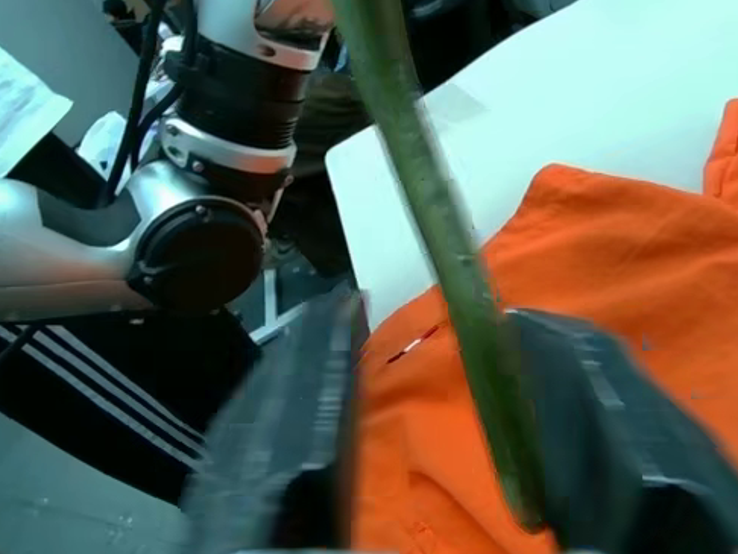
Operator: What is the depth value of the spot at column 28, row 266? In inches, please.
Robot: From the viewpoint of this photo, the spot at column 28, row 266 is 10.3 inches away.
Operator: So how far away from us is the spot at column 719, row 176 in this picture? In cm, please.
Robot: Looking through the camera, the spot at column 719, row 176 is about 31.0 centimetres away.
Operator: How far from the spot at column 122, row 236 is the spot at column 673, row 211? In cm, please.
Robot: The segment joining the spot at column 673, row 211 and the spot at column 122, row 236 has a length of 26.4 centimetres.
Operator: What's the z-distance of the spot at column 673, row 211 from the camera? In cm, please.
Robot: The spot at column 673, row 211 has a depth from the camera of 29.5 centimetres.
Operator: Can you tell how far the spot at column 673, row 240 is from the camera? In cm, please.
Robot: The range from the camera to the spot at column 673, row 240 is 28.8 centimetres.
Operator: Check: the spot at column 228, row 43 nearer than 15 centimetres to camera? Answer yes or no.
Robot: No
